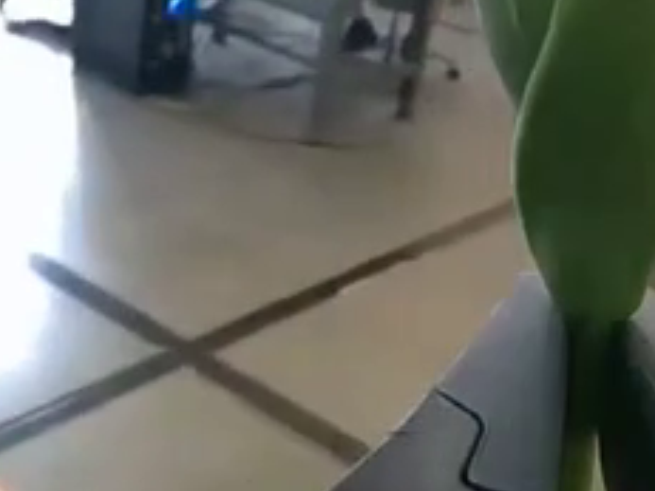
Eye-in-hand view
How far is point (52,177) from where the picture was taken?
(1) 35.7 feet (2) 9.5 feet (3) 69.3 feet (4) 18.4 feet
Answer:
2
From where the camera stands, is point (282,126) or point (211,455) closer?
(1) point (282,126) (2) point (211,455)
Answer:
2
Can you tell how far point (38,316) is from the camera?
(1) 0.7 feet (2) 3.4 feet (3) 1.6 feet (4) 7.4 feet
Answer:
4
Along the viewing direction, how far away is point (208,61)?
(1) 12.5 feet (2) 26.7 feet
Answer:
1
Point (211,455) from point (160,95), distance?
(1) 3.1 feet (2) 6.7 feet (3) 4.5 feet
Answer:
2
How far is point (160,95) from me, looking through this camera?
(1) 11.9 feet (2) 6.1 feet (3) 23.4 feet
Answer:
1
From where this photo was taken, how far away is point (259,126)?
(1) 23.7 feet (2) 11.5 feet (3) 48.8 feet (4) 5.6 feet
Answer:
2
